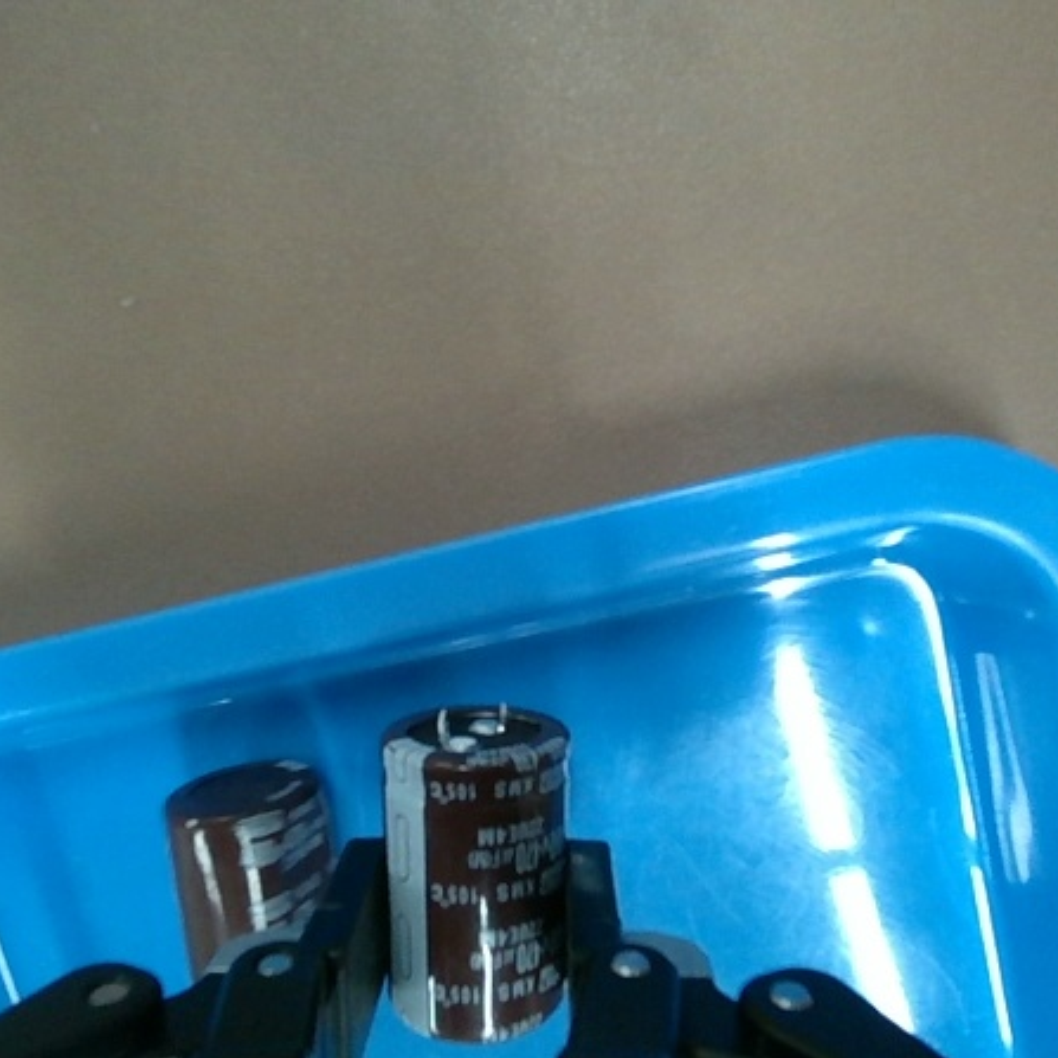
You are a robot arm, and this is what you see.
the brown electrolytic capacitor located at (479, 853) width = 2.7 centimetres
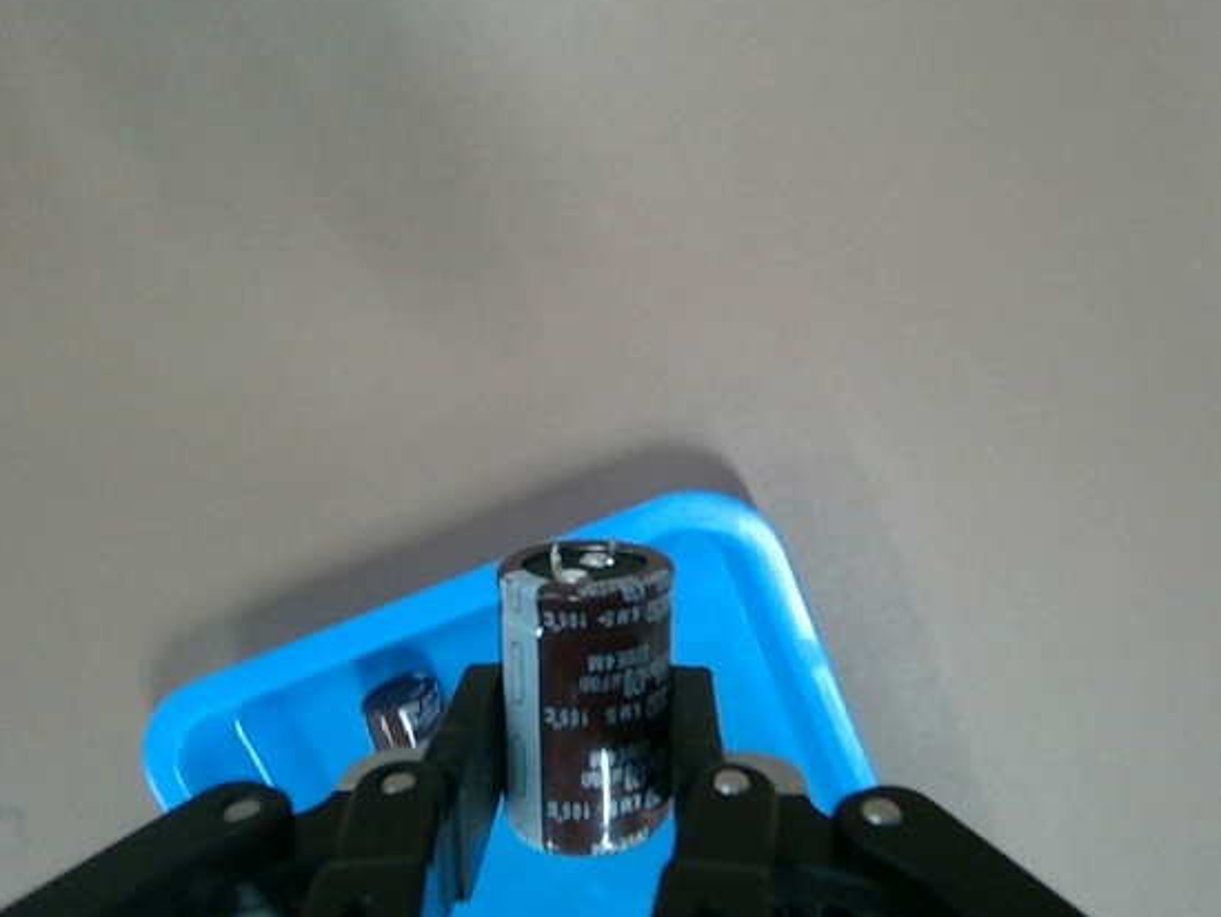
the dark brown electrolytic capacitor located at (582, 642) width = 2.7 centimetres
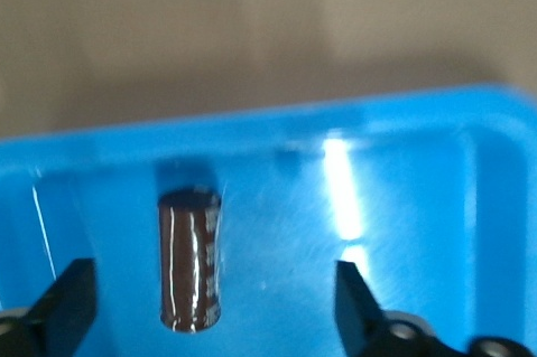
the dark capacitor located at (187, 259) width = 2.6 centimetres
